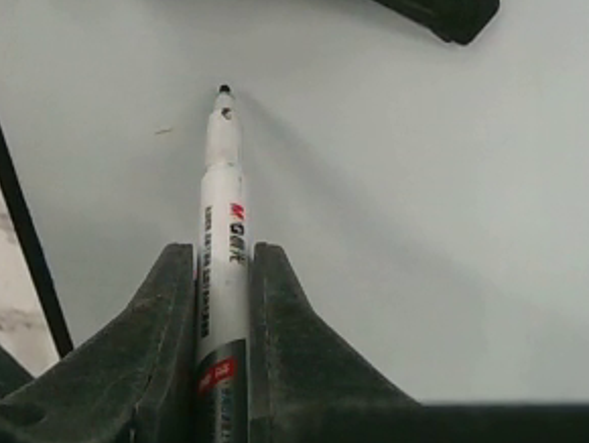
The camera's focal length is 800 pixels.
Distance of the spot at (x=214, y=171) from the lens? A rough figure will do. 161 millimetres
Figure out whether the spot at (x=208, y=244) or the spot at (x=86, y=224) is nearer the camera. the spot at (x=208, y=244)
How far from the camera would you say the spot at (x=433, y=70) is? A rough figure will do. 183 millimetres
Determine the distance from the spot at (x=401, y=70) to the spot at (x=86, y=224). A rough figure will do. 93 millimetres
